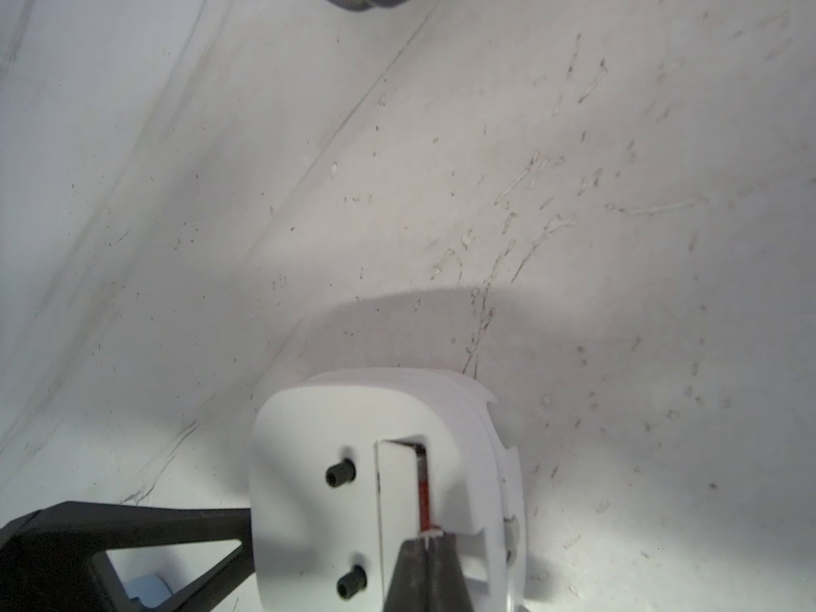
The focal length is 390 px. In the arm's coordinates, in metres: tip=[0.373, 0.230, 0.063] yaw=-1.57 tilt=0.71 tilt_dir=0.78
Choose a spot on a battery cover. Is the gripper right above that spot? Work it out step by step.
Battery cover: at (398, 493)
Going straight down, the gripper lands at: (494, 499)
Error right in the image ≈ -0.012 m
Error up in the image ≈ 0.011 m
Image right, in the arm's axes = (cos(yaw), sin(yaw)) = (cos(-1.57), sin(-1.57)) = (0.001, -1.000)
Image up, in the arm's axes = (-sin(yaw), cos(yaw)) = (1.000, 0.001)
Move = error right × image right + error up × image up = -0.012 × (0.001, -1.000) + 0.011 × (1.000, 0.001) = (0.011, 0.012) m
Target = tip + move = (0.373, 0.230) + (0.011, 0.012) = (0.384, 0.242) m
Length of the move = √(0.011² + 0.012²) = 0.016 m
Lined up (within 0.02 m)? 0.016 < 0.02, so yes
